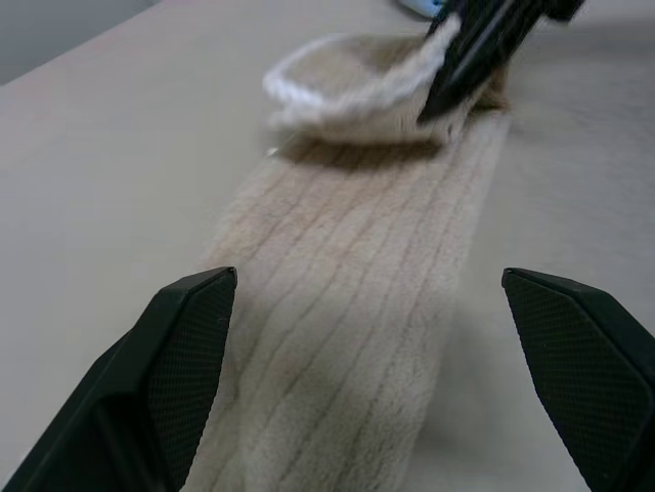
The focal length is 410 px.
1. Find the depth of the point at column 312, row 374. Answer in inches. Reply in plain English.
From the viewpoint of this photo, the point at column 312, row 374 is 4.6 in away.
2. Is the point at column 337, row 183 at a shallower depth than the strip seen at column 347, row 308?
No.
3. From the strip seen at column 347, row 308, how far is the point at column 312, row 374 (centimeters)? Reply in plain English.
The vector from the strip seen at column 347, row 308 to the point at column 312, row 374 has a length of 2.5 cm.
